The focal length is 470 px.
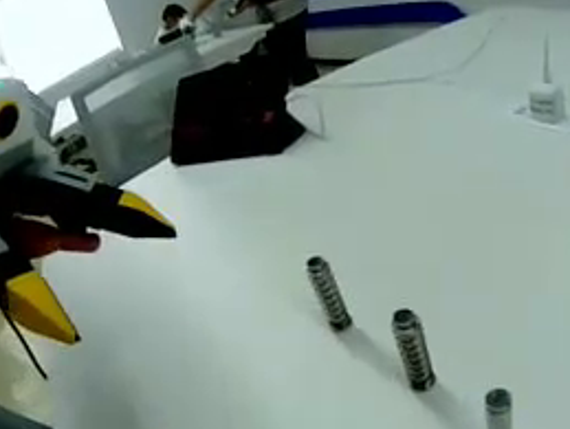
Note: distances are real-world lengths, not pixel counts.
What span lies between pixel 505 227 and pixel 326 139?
319mm

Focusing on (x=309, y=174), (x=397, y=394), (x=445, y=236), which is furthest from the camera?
(x=309, y=174)

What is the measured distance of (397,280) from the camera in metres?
0.33

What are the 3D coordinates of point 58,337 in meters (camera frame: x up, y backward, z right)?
(-0.060, -0.214, -0.120)

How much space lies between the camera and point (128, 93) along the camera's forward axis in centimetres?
139.7

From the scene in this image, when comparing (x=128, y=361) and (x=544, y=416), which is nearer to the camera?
(x=544, y=416)

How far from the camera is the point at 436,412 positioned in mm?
227

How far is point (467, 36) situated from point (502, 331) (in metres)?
0.79

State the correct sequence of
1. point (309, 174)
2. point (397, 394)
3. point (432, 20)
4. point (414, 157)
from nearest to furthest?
point (397, 394) → point (414, 157) → point (309, 174) → point (432, 20)

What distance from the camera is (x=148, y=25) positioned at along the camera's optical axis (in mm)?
4246

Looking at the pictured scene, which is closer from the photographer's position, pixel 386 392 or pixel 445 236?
pixel 386 392

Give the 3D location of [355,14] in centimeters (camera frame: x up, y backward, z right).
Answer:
(156.8, -335.1, 49.9)

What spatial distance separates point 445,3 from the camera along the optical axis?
100.01 inches

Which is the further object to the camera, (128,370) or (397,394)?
(128,370)

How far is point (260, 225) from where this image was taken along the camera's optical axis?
1.551 feet

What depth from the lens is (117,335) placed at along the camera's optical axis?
400mm

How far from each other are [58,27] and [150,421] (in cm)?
453.8

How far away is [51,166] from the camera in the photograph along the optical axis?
306mm

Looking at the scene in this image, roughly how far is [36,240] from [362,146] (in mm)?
384

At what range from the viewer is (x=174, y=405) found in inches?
11.91

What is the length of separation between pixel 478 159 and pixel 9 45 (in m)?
4.56

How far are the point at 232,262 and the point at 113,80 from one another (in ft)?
3.87

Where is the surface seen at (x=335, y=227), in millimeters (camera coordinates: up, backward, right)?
(-12, -420, 46)
